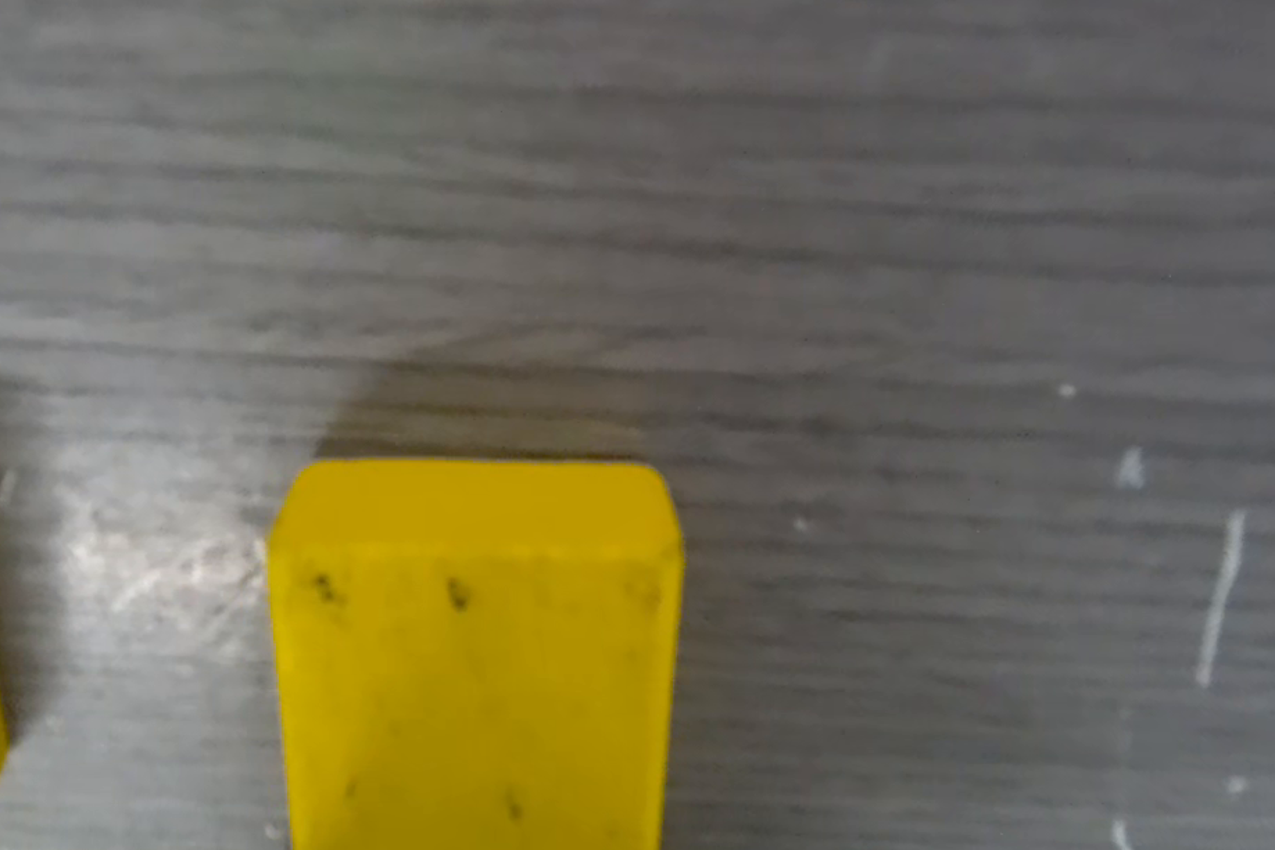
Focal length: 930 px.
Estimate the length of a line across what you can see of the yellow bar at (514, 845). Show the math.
Physical size ≈ 2.9 cm
Edge pixels: (293, 845), (656, 845)
Size in the image = 656 − 293 = 363 px
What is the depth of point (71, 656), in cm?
8.5
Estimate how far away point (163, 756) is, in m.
0.089
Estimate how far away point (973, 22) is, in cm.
6.3
